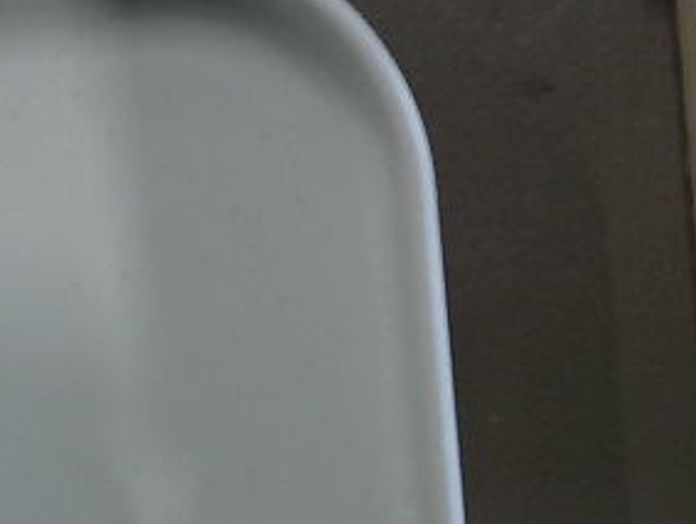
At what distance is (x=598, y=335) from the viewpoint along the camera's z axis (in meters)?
0.15

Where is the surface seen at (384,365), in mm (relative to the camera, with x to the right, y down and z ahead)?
(5, 13, 149)

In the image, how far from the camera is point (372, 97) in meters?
0.14

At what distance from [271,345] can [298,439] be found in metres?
0.01

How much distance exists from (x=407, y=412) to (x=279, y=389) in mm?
17

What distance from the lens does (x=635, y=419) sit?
148 mm

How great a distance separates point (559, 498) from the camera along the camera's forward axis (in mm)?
150

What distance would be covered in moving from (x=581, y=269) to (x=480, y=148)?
2.0 cm

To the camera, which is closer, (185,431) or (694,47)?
(694,47)

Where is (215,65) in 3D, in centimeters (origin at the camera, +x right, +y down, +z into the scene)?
(-1.7, -2.5, 14.6)

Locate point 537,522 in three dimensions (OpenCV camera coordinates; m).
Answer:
(0.025, 0.034, 0.151)

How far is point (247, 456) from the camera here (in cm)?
15.2

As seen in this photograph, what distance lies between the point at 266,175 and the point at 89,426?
0.135 feet

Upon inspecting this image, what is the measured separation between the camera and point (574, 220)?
0.14 meters

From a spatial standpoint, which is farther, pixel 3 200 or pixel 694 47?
pixel 3 200

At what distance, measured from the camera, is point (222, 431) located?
0.15 meters

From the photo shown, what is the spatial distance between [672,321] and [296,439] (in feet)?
0.17

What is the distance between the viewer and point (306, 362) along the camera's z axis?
5.90 inches

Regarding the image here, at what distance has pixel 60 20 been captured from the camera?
0.485 feet
